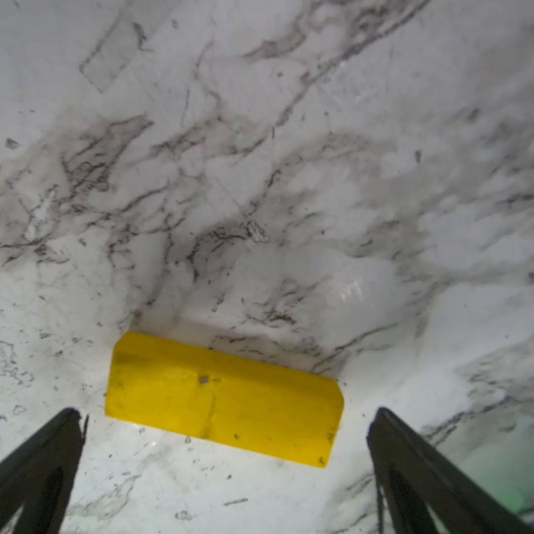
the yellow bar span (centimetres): 9
